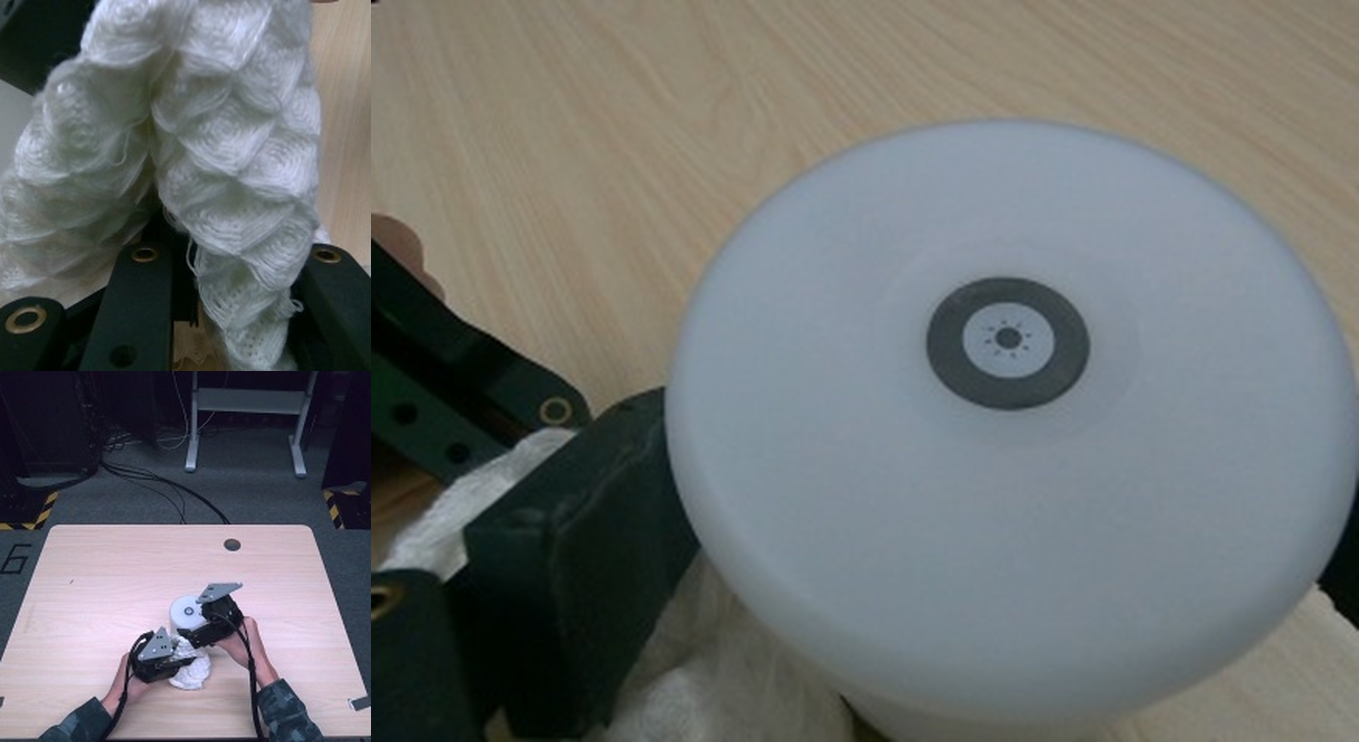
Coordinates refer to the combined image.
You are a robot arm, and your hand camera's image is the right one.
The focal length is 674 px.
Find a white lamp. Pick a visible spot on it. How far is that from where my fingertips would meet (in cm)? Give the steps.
Where the fingertips would meet: at (987, 409), depth ≈ 11.2 cm
White lamp: at (1008, 449), depth ≈ 7.2 cm
Ahead = object depth - fingertip depth = 7.2 - 11.2 = -4.0 cm
Right of the fingertips ≈ -0.1 cm
Down from the fingertips ≈ 0.2 cm
Distance = √(ahead² + right² + down²) = √((-4.0)² + (-0.1)² + 0.2²) = 4.0 cm
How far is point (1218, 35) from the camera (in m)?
0.32
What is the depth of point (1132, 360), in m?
0.08
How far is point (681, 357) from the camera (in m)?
0.08
